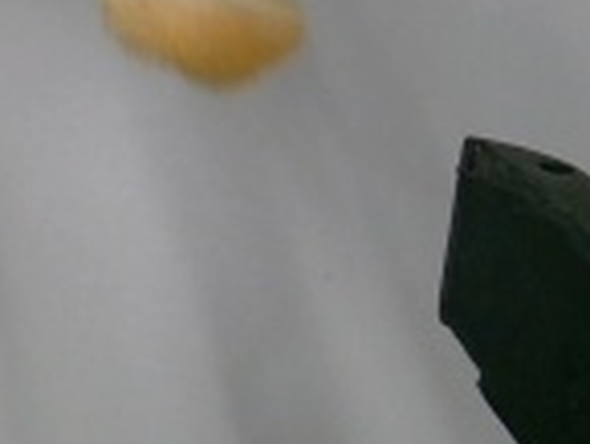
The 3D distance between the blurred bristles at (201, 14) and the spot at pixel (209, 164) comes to four inches.
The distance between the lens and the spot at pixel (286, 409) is seven inches.
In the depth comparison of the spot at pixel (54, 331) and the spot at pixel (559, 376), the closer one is the spot at pixel (559, 376).
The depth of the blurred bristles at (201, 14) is four inches.
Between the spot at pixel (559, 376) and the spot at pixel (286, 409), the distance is four inches.
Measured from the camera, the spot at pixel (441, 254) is eight inches away.
